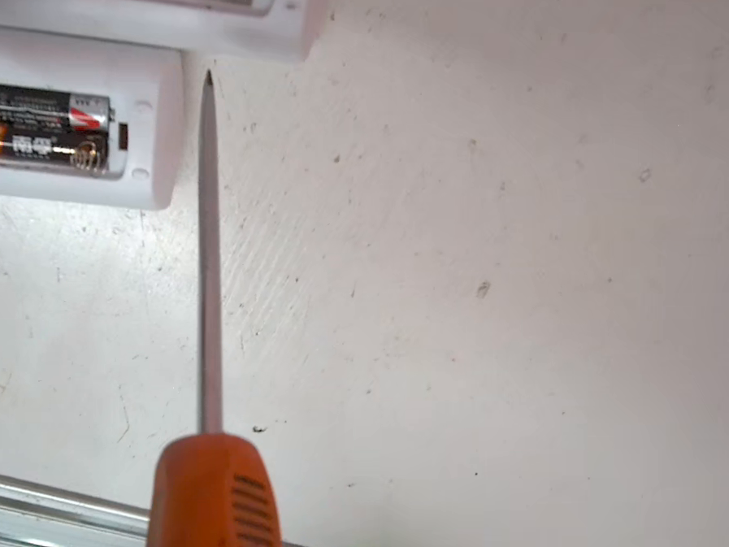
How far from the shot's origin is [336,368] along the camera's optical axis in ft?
0.866

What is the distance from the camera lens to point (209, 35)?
16.9 cm

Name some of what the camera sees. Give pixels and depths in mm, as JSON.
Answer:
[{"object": "white table", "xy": [567, 189], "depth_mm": 250}, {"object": "screwdriver", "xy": [211, 543], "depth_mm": 71}]

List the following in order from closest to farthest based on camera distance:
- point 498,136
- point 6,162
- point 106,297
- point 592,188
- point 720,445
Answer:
point 6,162 < point 106,297 < point 498,136 < point 592,188 < point 720,445

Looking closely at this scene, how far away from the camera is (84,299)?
0.207m

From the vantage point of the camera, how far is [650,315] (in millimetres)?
300

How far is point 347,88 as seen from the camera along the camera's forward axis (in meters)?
0.202

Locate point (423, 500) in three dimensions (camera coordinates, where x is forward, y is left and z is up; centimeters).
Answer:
(33.2, -3.3, -12.7)

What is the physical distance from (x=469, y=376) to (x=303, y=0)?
0.183 meters

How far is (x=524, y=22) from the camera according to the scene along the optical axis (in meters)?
0.212

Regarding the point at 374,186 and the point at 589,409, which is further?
the point at 589,409

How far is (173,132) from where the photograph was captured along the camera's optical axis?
0.599ft

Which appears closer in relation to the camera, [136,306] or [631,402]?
[136,306]

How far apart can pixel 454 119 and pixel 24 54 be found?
0.148 meters

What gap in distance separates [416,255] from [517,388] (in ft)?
0.331

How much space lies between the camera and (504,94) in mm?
222

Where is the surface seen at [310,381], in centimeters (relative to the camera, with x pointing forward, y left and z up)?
(26.3, 2.8, -4.9)

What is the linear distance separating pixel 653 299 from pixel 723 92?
0.283ft
